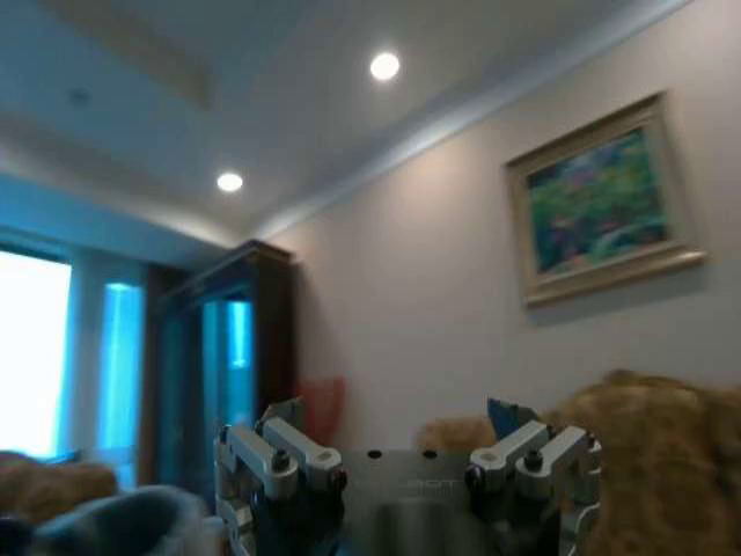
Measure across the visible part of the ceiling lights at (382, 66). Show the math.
Physical size ~ 18.6 cm
Edges: (369, 66), (400, 66)
Size in pixels = 400 - 369 = 31 px
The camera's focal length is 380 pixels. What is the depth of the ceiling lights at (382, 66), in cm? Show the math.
Distance from the camera = focal length * physical size / size in pixels = 380 * 18.6 / 31 = 228.0 cm
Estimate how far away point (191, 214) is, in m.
3.302
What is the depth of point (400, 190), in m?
2.726
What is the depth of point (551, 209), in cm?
207.6
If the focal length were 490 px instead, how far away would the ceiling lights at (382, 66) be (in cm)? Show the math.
Distance from the camera = focal length * physical size / size in pixels = 490 * 18.6 / 31 = 294.0 cm
